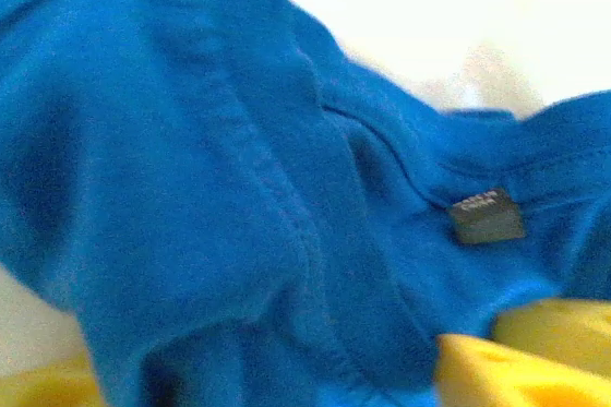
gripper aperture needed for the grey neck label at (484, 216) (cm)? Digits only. 1.8
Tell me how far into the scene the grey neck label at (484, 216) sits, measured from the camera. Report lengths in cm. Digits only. 11.1
